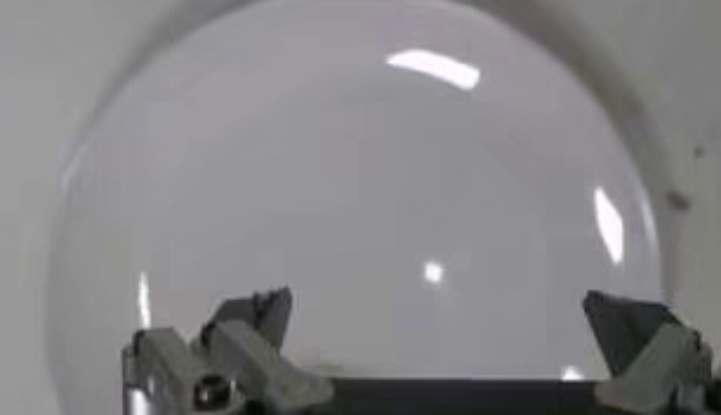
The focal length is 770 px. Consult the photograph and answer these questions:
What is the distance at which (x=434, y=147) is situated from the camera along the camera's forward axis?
1.330ft

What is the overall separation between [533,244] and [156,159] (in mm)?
202

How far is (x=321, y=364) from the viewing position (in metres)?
0.43

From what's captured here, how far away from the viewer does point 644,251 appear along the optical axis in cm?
41.1

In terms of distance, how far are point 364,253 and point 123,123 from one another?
0.456ft

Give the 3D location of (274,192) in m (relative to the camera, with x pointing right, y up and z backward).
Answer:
(-0.044, 0.009, -0.407)

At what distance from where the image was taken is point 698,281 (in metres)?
0.43

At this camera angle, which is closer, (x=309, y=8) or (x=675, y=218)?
(x=309, y=8)

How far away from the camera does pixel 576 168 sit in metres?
0.40

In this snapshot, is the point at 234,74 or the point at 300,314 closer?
the point at 234,74

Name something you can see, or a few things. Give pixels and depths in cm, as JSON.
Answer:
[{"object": "plate", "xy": [375, 159], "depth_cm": 40.6}]

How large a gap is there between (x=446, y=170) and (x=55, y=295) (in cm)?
20.7

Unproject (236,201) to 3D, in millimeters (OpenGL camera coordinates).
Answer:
(-63, 4, -406)

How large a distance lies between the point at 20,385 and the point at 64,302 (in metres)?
0.06

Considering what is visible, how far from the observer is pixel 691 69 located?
0.41 meters

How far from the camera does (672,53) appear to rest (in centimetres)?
40.6

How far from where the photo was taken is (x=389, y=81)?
15.51 inches
